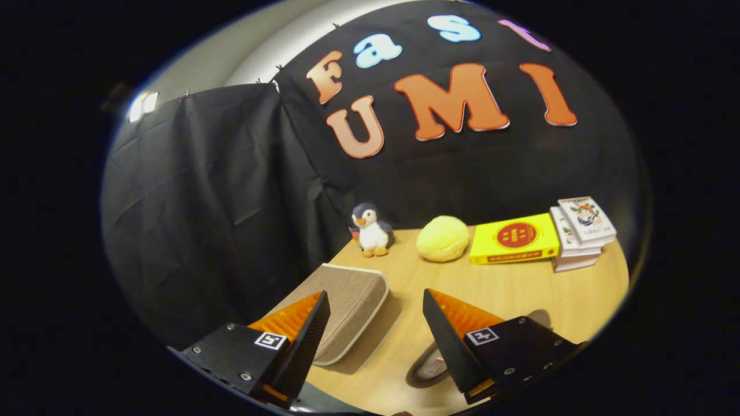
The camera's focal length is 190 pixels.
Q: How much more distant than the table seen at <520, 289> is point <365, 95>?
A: 36.0 cm.
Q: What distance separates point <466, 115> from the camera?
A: 54.1 cm.
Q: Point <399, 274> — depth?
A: 59.2 cm.
